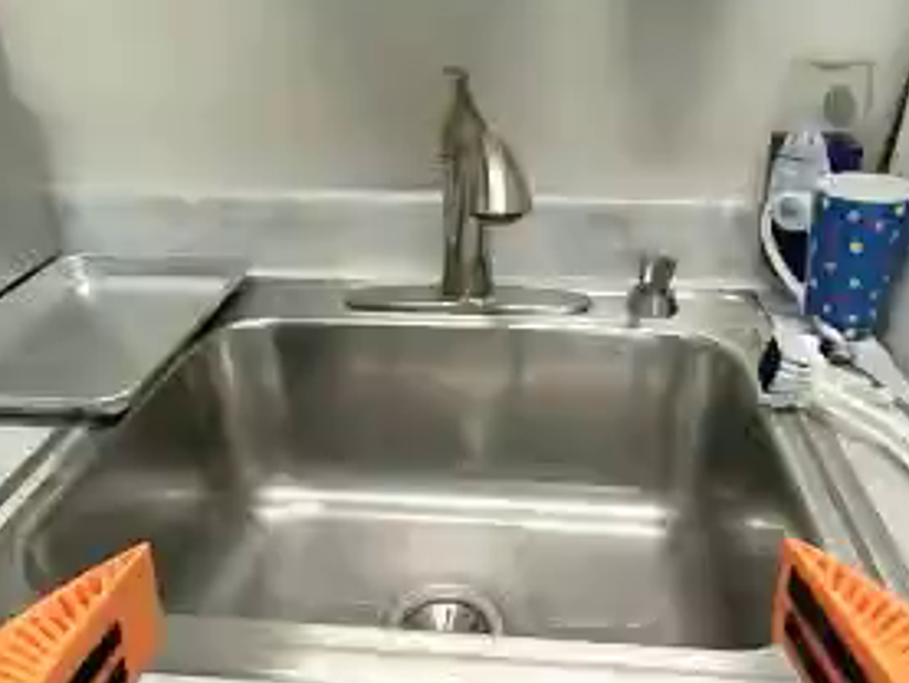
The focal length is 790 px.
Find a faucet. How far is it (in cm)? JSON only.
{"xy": [484, 175], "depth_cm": 75.4}
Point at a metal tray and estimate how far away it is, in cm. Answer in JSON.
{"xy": [70, 346], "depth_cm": 77.2}
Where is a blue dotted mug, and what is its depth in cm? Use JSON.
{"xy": [864, 224], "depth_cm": 68.2}
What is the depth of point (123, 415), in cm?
66.1
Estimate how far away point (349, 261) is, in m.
0.917
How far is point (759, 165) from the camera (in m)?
0.851
